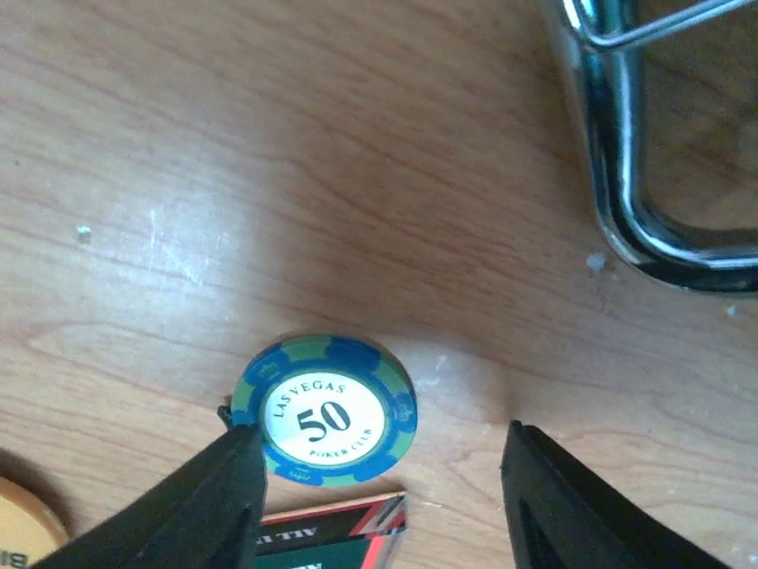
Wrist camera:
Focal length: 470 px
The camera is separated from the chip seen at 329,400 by 3.7 inches.
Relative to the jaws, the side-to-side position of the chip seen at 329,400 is 0.4 inches to the left.
